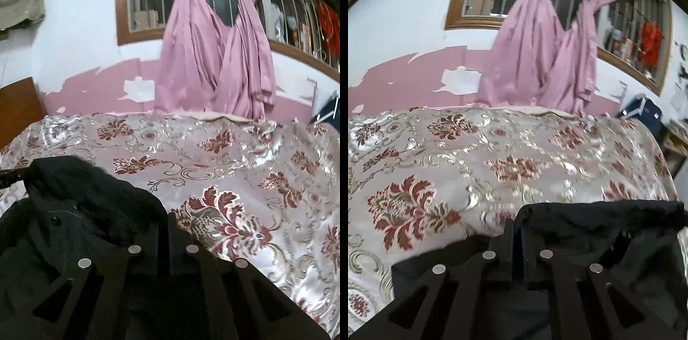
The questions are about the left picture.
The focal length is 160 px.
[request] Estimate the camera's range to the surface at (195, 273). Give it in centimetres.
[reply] 6.0 centimetres
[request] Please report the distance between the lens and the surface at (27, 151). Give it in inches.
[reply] 26.6 inches
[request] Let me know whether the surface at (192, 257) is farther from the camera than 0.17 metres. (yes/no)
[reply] No
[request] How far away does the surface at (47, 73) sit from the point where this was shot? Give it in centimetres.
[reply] 84.8 centimetres
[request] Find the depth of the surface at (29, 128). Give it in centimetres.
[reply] 84.2 centimetres
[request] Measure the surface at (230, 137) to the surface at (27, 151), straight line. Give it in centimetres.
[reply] 108.1 centimetres
